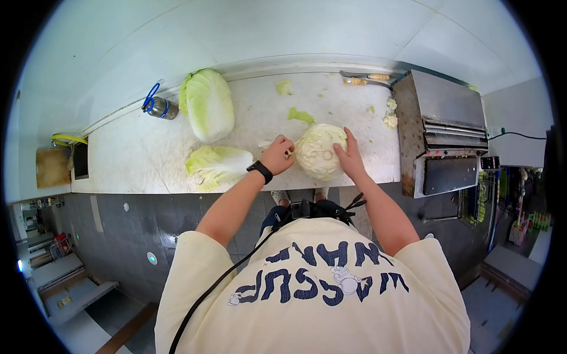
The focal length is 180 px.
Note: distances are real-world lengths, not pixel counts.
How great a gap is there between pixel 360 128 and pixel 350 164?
0.689 feet

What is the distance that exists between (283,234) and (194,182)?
46.9cm

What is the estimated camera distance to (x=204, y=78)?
0.491m

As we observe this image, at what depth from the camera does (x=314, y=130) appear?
537 millimetres

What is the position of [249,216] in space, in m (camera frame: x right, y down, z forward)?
(-0.277, 0.379, 1.515)

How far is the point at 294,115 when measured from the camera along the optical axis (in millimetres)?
605

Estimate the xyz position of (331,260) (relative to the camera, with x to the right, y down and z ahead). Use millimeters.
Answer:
(79, 144, 263)

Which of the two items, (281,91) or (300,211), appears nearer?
(300,211)

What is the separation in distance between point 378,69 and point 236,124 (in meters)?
0.574

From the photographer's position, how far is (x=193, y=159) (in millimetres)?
610

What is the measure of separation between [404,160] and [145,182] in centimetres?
111.3

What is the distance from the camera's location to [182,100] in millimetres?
518

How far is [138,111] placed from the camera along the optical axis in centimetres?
66.2

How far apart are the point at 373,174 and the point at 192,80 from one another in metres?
0.712

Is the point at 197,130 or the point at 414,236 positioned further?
the point at 197,130

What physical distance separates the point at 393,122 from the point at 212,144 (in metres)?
0.681

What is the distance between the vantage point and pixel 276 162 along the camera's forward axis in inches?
20.15

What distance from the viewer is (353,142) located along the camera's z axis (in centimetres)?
50.3

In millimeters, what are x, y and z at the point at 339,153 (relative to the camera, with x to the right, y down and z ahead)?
(162, -54, 495)

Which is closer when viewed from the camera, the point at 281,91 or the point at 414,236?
the point at 414,236

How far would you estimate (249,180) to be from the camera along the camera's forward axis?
1.472ft
